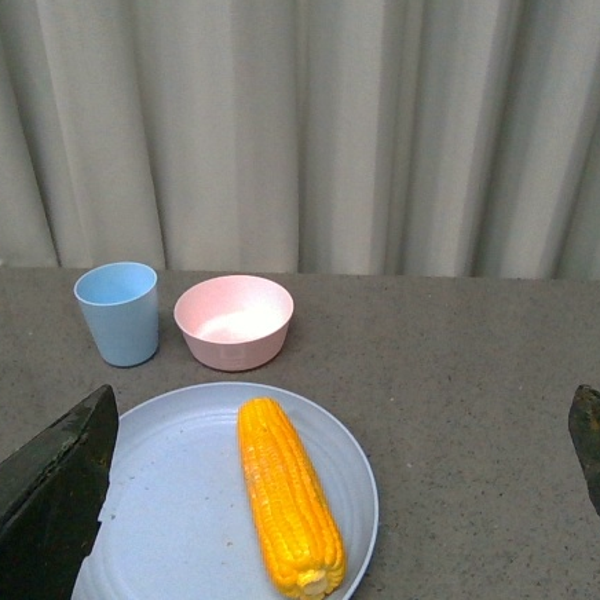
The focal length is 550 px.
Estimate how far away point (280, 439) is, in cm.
40.2
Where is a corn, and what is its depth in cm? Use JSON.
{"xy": [302, 541], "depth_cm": 32.6}
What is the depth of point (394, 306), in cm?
63.3
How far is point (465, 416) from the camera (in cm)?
47.9
